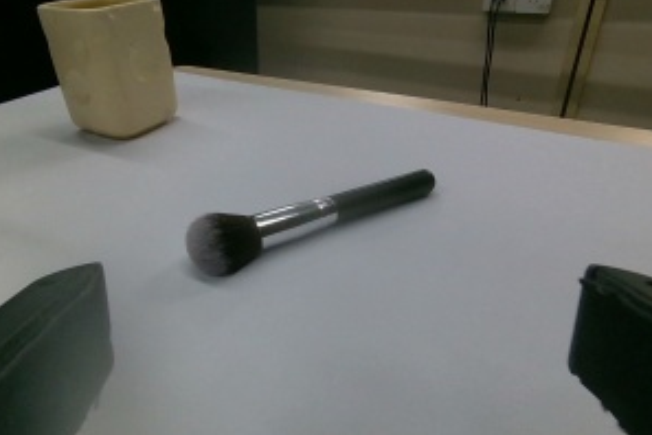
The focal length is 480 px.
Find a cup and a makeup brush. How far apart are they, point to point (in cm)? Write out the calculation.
Cup: at (104, 29), depth ≈ 37.4 cm
Makeup brush: at (229, 238), depth ≈ 25.2 cm
Gap in the image plane ≈ 20.3 cm
Depth gap = 37.4 - 25.2 = 12.2 cm
Total distance = √(gap in the image plane² + depth gap²) = √(20.3² + 12.2²) = 23.7 cm
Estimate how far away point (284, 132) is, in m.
0.423
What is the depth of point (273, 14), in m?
1.672
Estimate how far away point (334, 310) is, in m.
0.230
